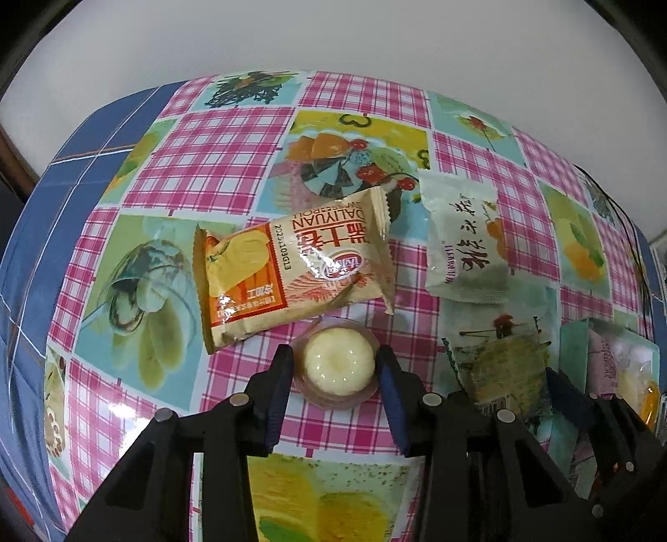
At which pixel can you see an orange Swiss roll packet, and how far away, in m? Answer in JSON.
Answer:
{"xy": [292, 267], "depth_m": 0.112}

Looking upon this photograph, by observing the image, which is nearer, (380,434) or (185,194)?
(380,434)

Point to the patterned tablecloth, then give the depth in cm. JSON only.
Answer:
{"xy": [199, 174], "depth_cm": 15.9}

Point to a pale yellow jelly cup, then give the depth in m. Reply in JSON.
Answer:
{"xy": [337, 367], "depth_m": 0.096}

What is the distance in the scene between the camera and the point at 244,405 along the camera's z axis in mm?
75

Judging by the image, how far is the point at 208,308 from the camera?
0.112 m

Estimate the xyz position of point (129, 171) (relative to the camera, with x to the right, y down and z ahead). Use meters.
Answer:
(-0.187, -0.106, 0.164)

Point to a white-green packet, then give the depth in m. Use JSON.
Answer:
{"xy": [463, 241], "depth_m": 0.132}

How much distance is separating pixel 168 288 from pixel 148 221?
0.061 meters

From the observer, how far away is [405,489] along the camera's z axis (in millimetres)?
105

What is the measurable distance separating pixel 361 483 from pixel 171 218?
20.1cm

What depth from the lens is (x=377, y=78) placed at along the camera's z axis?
0.217 metres

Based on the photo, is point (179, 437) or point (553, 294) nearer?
point (179, 437)

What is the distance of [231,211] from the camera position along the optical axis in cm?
15.0

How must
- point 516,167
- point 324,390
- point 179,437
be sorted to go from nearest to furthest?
point 179,437 < point 324,390 < point 516,167

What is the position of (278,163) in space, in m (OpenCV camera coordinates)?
(-0.038, -0.087, 0.163)

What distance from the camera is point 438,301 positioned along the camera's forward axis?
14.2 centimetres

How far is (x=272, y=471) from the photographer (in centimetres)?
10.5

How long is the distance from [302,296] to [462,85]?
304 mm

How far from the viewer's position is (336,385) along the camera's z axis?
0.311ft

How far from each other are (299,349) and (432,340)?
0.244ft
